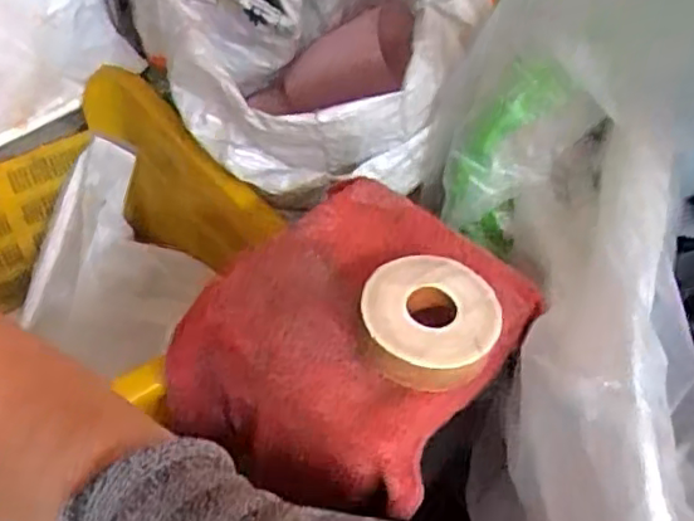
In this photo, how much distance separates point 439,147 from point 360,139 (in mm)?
87

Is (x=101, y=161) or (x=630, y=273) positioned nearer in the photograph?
(x=630, y=273)

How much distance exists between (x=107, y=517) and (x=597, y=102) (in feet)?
1.864

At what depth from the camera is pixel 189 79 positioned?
0.766 metres

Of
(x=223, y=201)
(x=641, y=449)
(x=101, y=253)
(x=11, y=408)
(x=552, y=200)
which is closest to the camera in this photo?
(x=11, y=408)

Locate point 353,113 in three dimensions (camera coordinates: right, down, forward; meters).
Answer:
(0.006, -0.135, 0.684)

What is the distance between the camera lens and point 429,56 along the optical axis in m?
0.706

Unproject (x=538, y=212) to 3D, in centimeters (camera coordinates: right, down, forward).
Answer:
(17.7, -4.5, 68.7)

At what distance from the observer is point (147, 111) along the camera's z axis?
90.4cm

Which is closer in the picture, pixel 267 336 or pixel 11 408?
pixel 11 408

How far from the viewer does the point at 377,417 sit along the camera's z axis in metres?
0.524

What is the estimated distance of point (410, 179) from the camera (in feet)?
2.453

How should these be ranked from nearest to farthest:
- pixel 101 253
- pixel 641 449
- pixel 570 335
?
pixel 641 449
pixel 570 335
pixel 101 253

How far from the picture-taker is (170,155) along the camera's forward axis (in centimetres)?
86.9

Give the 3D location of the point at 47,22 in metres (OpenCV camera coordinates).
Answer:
(-0.385, -0.306, 0.955)

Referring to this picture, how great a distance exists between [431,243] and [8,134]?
55.3 centimetres

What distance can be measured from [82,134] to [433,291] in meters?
0.591

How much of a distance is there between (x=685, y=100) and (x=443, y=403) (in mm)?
274

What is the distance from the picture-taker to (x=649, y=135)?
1.879 ft

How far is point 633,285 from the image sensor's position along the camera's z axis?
51.0 cm

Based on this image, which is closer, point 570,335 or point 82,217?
point 570,335

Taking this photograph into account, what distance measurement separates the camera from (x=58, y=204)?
0.970m

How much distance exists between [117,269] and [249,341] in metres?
0.472
